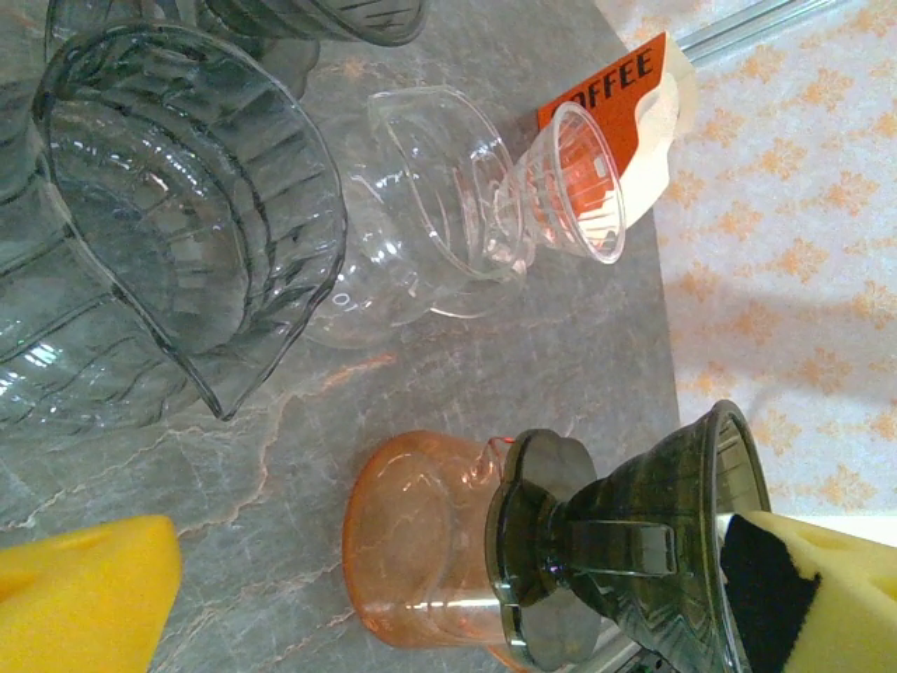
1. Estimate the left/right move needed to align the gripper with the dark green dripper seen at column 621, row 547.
5.3 centimeters to the right
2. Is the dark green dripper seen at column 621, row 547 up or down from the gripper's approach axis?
down
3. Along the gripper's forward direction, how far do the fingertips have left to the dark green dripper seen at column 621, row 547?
5.4 centimeters
